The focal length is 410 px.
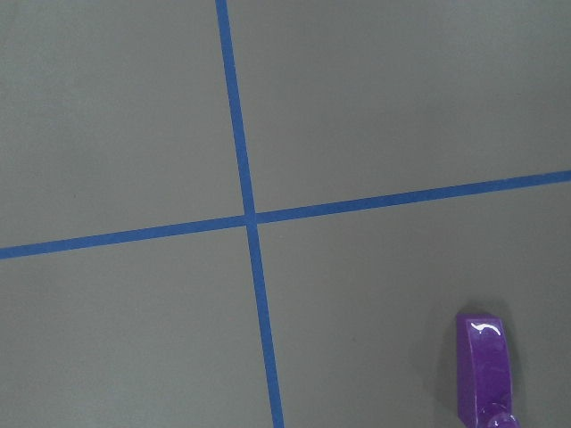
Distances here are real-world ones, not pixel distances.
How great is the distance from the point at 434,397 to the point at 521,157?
23.5 centimetres

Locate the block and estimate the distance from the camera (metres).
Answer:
[484,375], 0.348 metres

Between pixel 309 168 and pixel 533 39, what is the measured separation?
0.24 m

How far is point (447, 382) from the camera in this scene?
38.2 cm

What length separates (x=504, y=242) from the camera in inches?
15.00

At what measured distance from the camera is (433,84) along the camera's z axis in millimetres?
383

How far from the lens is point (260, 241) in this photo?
0.39 m

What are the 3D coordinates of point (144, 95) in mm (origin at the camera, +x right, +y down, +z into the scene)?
(-132, -113, 388)

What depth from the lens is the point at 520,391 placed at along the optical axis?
380 millimetres

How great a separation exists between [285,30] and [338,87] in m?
0.07

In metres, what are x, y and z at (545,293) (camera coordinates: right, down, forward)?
(0.239, 0.071, 0.380)

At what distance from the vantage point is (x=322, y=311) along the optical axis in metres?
0.38

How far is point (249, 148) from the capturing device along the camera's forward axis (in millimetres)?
386

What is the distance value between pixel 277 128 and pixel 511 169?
0.719 ft

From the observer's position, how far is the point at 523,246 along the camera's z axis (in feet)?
1.25
